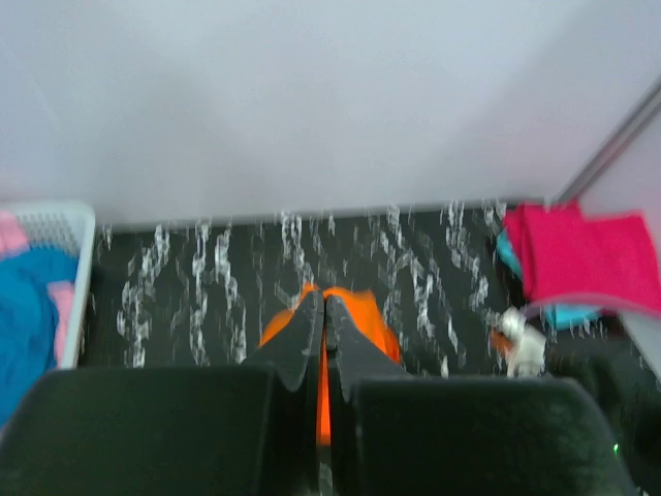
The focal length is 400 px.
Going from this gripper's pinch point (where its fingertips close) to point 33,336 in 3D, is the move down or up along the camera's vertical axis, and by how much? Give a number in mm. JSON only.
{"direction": "down", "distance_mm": 95}

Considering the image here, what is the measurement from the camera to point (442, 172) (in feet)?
2.56

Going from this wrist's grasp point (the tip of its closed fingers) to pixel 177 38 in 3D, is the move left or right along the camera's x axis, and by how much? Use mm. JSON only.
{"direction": "left", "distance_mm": 183}

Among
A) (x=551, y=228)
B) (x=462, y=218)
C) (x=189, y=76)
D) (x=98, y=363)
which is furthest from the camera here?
(x=462, y=218)

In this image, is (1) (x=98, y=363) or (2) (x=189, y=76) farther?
(1) (x=98, y=363)

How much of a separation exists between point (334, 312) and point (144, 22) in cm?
48.6

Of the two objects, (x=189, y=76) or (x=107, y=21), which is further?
(x=189, y=76)

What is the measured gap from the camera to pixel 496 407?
0.03m

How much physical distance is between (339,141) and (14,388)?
0.57m

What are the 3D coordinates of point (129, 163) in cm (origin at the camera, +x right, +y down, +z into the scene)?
(-31.0, -13.5, 61.2)

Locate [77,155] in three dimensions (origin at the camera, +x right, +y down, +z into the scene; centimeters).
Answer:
(-37.0, -14.0, 58.1)

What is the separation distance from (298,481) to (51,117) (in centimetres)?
62.3

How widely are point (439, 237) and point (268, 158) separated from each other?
377 millimetres

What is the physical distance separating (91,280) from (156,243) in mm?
120

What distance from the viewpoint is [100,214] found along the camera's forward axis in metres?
0.69

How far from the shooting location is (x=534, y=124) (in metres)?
0.72

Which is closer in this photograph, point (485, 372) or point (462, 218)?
point (485, 372)

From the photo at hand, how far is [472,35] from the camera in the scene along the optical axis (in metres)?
0.55

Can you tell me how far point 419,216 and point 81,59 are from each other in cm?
62.4

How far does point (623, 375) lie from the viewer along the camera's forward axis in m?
0.34

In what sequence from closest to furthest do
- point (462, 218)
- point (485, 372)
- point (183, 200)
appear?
point (485, 372)
point (183, 200)
point (462, 218)

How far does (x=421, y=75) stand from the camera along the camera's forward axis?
1.934ft

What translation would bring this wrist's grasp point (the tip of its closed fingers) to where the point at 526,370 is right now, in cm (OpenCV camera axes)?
(22.6, 11.8, 31.2)

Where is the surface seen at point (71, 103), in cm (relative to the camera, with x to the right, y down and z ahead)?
(-33.7, -19.2, 51.6)

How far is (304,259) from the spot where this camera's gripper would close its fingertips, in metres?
0.59

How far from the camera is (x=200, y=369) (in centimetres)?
3.4

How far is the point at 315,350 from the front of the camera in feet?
0.29
